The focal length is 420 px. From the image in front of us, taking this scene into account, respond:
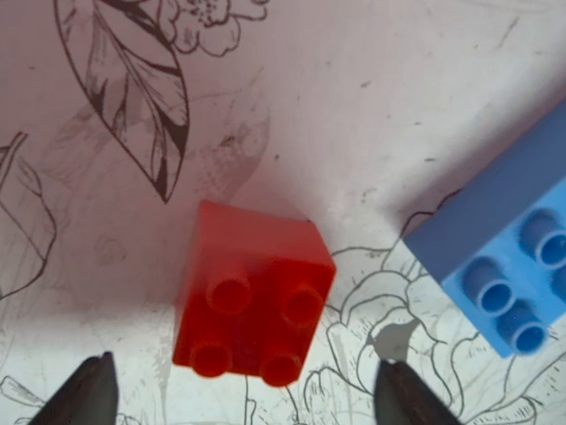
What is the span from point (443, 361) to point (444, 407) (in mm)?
66

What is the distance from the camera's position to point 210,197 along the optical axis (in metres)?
0.10

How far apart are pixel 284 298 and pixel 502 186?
2.40 inches

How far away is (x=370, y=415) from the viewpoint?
148 millimetres

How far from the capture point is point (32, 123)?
90 millimetres

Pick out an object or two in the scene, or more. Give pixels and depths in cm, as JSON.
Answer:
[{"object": "small red square brick", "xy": [254, 296], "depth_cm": 9.4}]

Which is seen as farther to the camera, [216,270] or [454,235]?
[454,235]

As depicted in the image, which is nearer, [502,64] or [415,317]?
[502,64]

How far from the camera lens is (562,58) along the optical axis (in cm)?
10.7

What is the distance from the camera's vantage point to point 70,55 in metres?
0.09

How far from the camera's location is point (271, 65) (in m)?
0.09

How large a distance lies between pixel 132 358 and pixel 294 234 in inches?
2.31

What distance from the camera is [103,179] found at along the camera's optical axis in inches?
3.87

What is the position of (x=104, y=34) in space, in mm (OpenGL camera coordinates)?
(-39, 36, -85)

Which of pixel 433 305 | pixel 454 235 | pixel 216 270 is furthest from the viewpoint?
pixel 433 305

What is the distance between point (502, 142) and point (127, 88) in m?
0.10

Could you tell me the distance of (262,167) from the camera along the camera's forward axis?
105 mm

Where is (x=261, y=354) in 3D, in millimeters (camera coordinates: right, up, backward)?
(-5, -29, -100)
